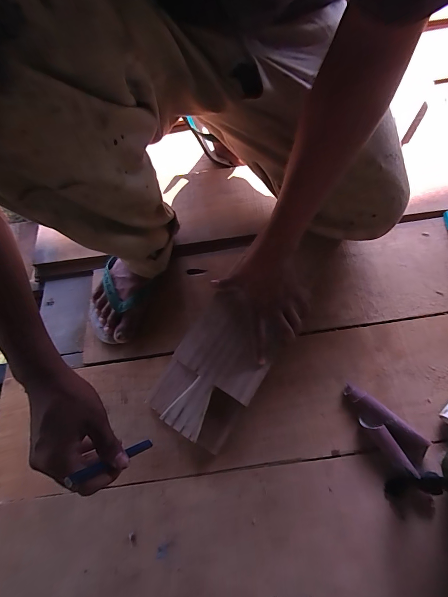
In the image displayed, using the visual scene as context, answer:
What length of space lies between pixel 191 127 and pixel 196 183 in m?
0.116

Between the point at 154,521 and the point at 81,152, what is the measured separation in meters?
0.468

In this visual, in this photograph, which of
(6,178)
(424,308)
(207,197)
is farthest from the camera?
(207,197)

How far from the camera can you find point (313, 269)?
55.5 cm

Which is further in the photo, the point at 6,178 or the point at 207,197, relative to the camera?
the point at 207,197

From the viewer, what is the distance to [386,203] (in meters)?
0.435

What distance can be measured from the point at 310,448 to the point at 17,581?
43.7 cm

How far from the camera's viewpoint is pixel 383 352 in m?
0.493

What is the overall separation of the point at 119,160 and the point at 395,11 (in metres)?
0.264

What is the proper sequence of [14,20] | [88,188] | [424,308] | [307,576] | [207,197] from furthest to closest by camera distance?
[207,197], [424,308], [307,576], [88,188], [14,20]

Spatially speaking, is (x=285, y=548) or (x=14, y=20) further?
(x=285, y=548)

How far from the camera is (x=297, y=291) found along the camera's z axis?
468 millimetres

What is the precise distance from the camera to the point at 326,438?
0.449 meters

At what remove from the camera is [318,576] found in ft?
1.231

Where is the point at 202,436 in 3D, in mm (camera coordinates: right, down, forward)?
(-32, 205, 433)

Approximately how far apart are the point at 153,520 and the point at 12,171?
1.505 feet

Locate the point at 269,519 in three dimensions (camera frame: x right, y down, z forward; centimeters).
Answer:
(6.4, 30.9, 41.0)

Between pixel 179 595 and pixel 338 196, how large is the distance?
1.914 ft

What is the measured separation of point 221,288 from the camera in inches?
19.54

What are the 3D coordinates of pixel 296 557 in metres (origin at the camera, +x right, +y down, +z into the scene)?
(0.095, 0.342, 0.387)

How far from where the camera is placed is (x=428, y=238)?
1.850 feet

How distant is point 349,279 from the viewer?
0.543 m
